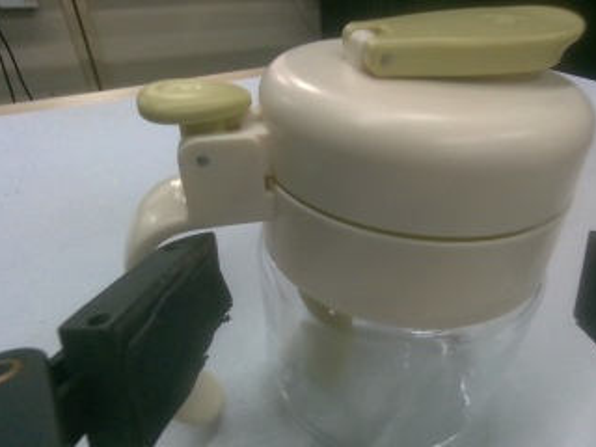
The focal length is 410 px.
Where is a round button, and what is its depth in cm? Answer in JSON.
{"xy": [194, 103], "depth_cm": 7.7}
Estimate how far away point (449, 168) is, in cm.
7.4
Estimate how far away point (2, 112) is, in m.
0.380
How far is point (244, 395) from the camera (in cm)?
15.0
